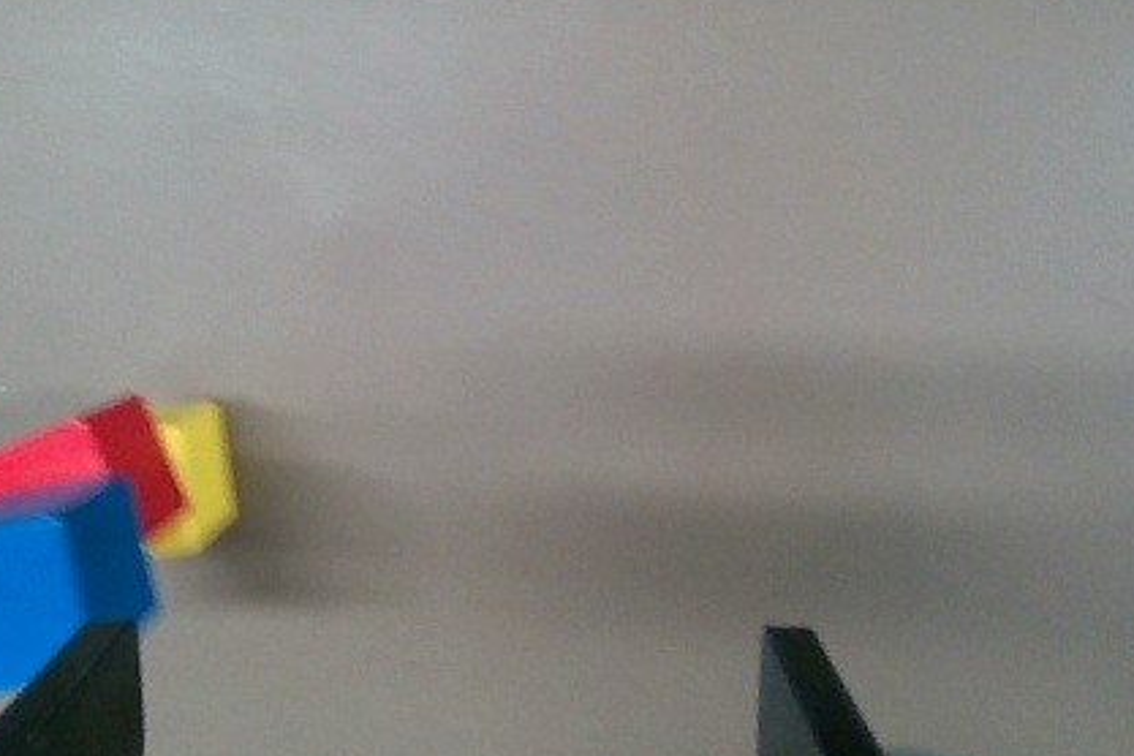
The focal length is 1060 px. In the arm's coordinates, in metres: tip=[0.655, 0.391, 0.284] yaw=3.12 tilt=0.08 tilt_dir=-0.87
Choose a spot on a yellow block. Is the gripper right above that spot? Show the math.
Yellow block: at (189, 428)
Spot straight below the gripper: (537, 376)
Error right in the image ≈ -0.141 m
Error up in the image ≈ -0.016 m
Image right, in the arm's axes = (cos(yaw), sin(yaw)) = (cos(3.12), sin(3.12)) = (-1.000, 0.022)
Image up, in the arm's axes = (-sin(yaw), cos(yaw)) = (-0.022, -1.000)
Move = error right × image right + error up × image up = -0.141 × (-1.000, 0.022) + (-0.016) × (-0.022, -1.000) = (0.141, 0.013) m
Target = tip + move = (0.655, 0.391) + (0.141, 0.013) = (0.796, 0.404) m
Length of the move = √(0.141² + 0.013²) = 0.142 m
Lined up (within 0.02 m)? 0.142 ≥ 0.02, so no
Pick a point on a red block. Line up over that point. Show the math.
Red block: at (110, 441)
Spot straight below the gripper: (537, 376)
Error right in the image ≈ -0.146 m
Error up in the image ≈ -0.009 m
Image right, in the arm's axes = (cos(yaw), sin(yaw)) = (cos(3.12), sin(3.12)) = (-1.000, 0.022)
Image up, in the arm's axes = (-sin(yaw), cos(yaw)) = (-0.022, -1.000)
Move = error right × image right + error up × image up = -0.146 × (-1.000, 0.022) + (-0.009) × (-0.022, -1.000) = (0.146, 0.006) m
Target = tip + move = (0.655, 0.391) + (0.146, 0.006) = (0.801, 0.397) m
Length of the move = √(0.146² + 0.006²) = 0.146 m
Lined up to begin with (within 0.02 m)? 0.146 ≥ 0.02, so no
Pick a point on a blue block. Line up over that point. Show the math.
Blue block: at (9, 577)
Spot straight below the gripper: (537, 376)
Error right in the image ≈ -0.148 m
Error up in the image ≈ -0.035 m
Image right, in the arm's axes = (cos(yaw), sin(yaw)) = (cos(3.12), sin(3.12)) = (-1.000, 0.022)
Image up, in the arm's axes = (-sin(yaw), cos(yaw)) = (-0.022, -1.000)
Move = error right × image right + error up × image up = -0.148 × (-1.000, 0.022) + (-0.035) × (-0.022, -1.000) = (0.149, 0.032) m
Target = tip + move = (0.655, 0.391) + (0.149, 0.032) = (0.804, 0.423) m
Length of the move = √(0.149² + 0.032²) = 0.152 m
Lined up to begin with (within 0.02 m)? 0.152 ≥ 0.02, so no
